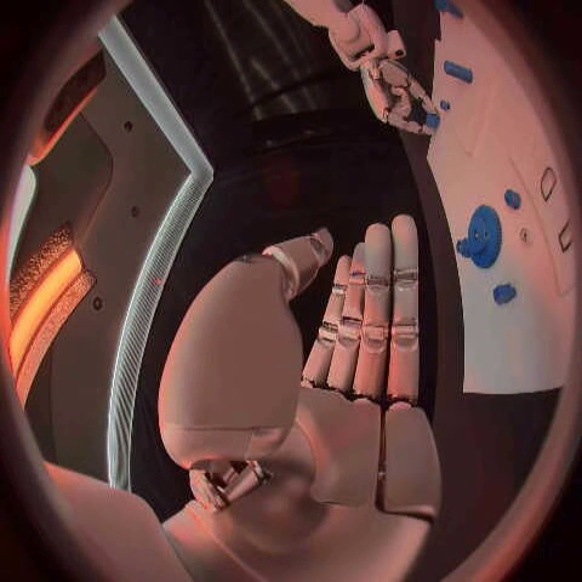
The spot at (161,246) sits 1173 mm from the camera.
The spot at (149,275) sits 1096 mm from the camera.
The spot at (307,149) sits 1009 mm from the camera.
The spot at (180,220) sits 1285 mm from the camera.
